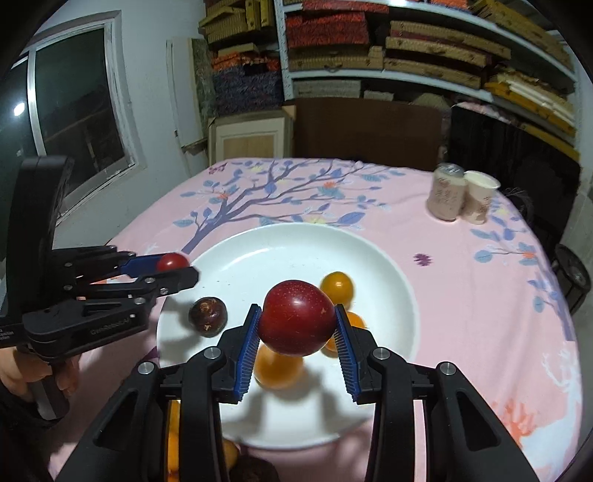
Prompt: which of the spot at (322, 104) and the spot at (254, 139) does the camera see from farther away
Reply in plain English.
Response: My answer is the spot at (254, 139).

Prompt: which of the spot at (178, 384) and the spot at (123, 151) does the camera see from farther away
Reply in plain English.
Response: My answer is the spot at (123, 151).

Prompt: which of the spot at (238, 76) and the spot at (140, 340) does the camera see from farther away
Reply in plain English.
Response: My answer is the spot at (238, 76).

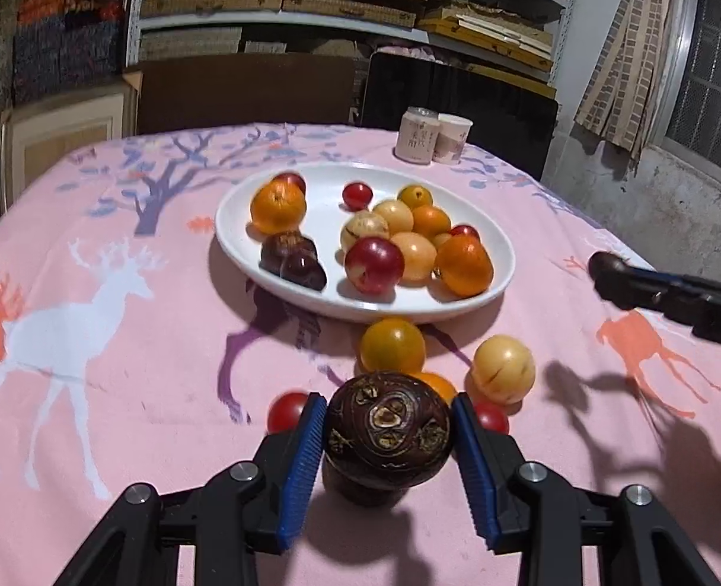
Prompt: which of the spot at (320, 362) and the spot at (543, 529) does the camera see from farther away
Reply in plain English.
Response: My answer is the spot at (320, 362).

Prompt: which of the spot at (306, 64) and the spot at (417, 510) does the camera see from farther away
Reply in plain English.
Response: My answer is the spot at (306, 64).

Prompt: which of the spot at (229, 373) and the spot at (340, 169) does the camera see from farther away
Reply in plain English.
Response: My answer is the spot at (340, 169).

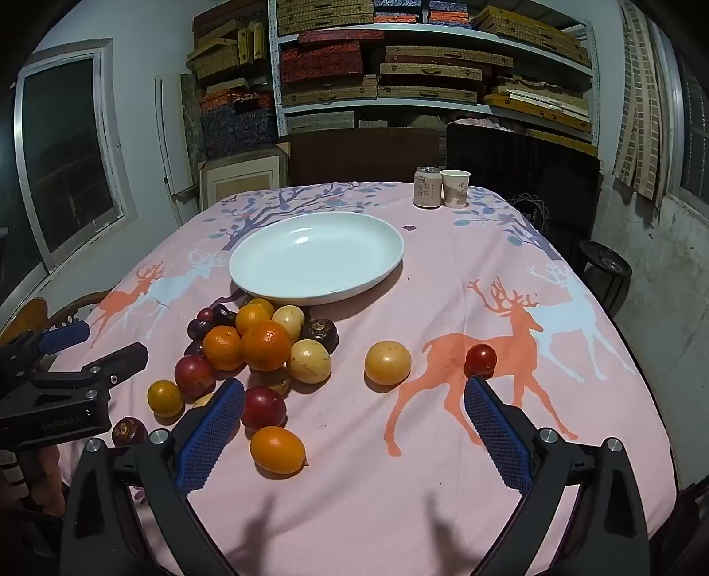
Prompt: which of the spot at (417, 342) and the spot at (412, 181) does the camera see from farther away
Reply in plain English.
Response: My answer is the spot at (412, 181).

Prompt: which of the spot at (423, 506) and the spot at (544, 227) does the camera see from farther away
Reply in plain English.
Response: My answer is the spot at (544, 227).

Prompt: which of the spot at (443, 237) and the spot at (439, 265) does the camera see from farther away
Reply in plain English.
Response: My answer is the spot at (443, 237).

